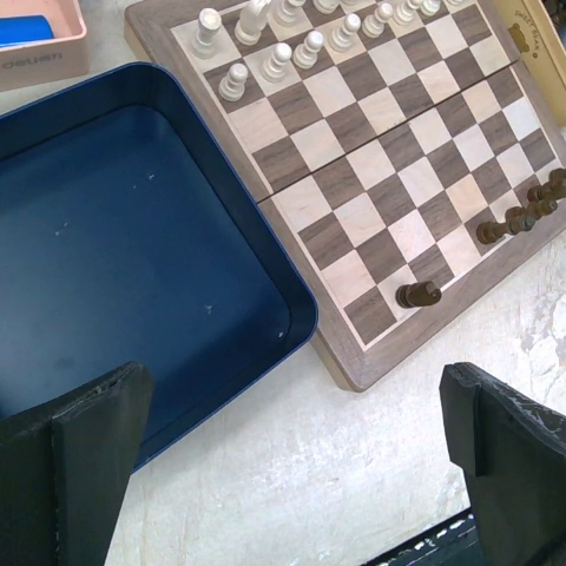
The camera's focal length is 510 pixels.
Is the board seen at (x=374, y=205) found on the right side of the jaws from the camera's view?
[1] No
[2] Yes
[2]

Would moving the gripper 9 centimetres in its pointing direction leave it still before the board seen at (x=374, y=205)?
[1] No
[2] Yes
[2]

